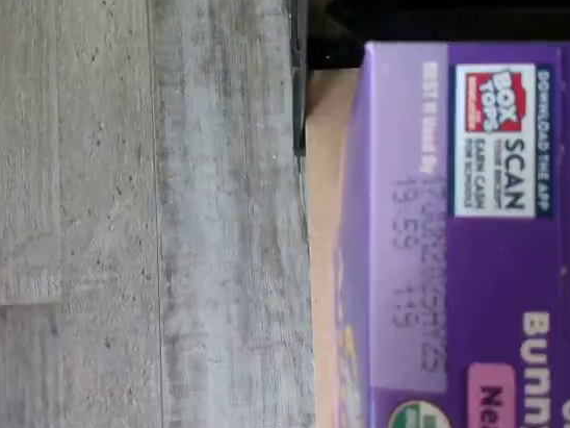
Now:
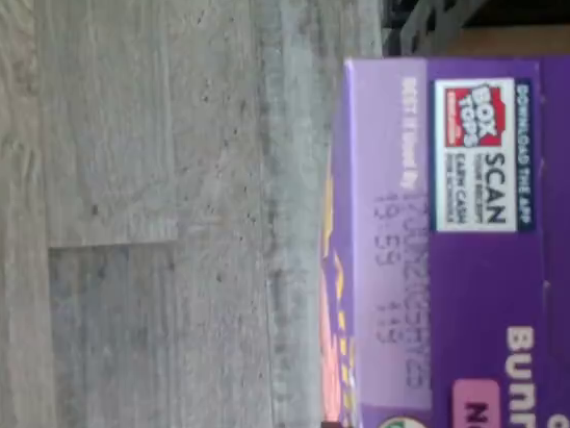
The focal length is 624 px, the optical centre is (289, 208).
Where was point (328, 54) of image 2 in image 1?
[233, 95]
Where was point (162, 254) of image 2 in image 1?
[44, 316]
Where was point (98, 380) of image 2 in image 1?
out of view
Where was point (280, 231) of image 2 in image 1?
[178, 290]
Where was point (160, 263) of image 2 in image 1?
[42, 327]
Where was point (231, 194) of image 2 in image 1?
[124, 248]
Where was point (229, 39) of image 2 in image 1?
[125, 78]
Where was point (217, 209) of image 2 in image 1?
[108, 265]
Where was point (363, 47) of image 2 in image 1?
[272, 87]
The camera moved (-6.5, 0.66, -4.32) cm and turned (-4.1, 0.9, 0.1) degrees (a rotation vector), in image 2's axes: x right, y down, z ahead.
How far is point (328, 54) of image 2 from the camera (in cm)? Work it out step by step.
Match in image 1: (233, 95)
Lens distortion: small
With the camera's turn undone = (233, 95) rotated by (4.1, -0.9, -0.1) degrees = (222, 48)
Disparity in x = 222 - 328 = -106 px
Pixels from centre = 222 - 289 = -67 px
Depth = (focal length · move right - pixels from centre · move ahead) / disparity = (624 · (-6.5) - (-67) · (-4.32)) / (-106) = (-4056 - 289.44) / (-106) = -4345.44 / (-106) = 41.0 cm
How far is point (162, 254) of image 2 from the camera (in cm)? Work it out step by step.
Match in image 1: (44, 316)
Lens distortion: small
With the camera's turn undone = (44, 316) rotated by (4.1, -0.9, -0.1) degrees = (35, 271)
Disparity in x = 35 - 162 = -127 px
Pixels from centre = 35 - 289 = -254 px
Depth = (focal length · move right - pixels from centre · move ahead) / disparity = (624 · (-6.5) - (-254) · (-4.32)) / (-127) = (-4056 - 1097.28) / (-127) = -5153.28 / (-127) = 40.6 cm
